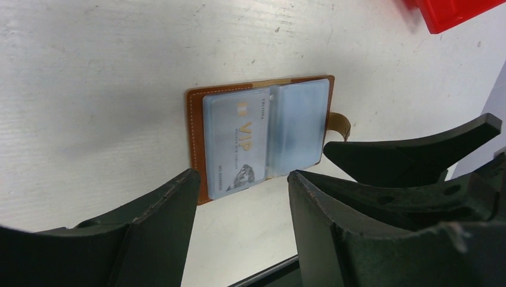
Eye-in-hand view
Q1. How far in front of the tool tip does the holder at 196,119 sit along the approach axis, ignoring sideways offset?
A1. That'd be 2.5 inches.

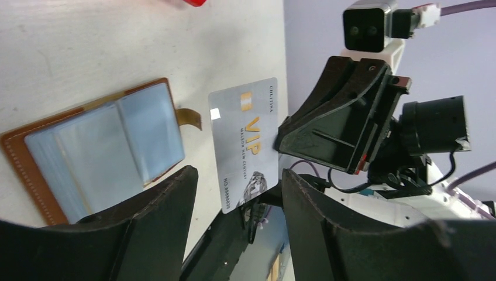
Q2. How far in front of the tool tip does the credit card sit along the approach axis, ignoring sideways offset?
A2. That'd be 0.9 inches.

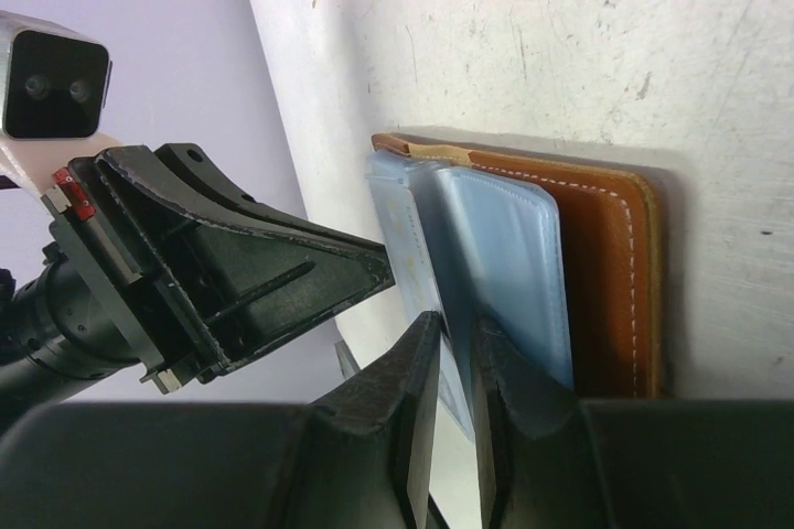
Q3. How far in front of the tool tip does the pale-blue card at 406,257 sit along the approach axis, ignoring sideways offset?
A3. That'd be 1.0 inches.

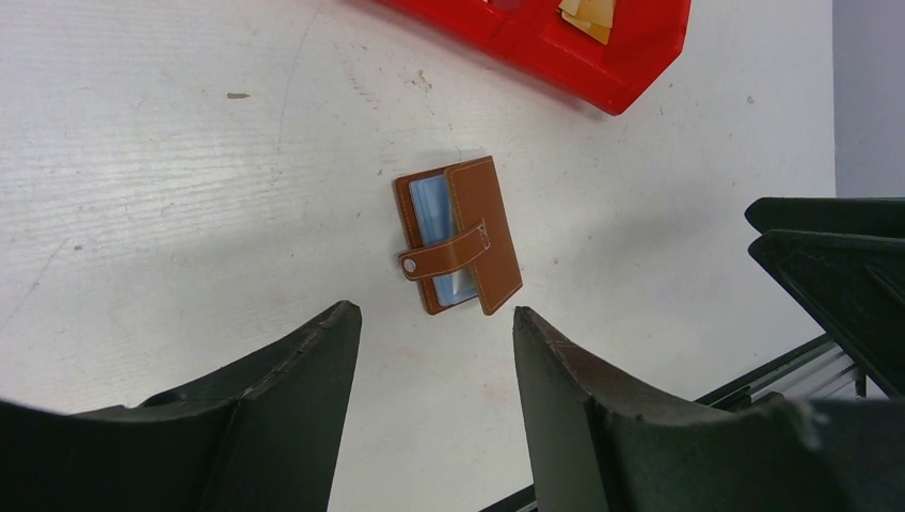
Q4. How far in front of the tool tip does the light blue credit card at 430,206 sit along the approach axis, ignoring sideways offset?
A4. That'd be 6.0 inches.

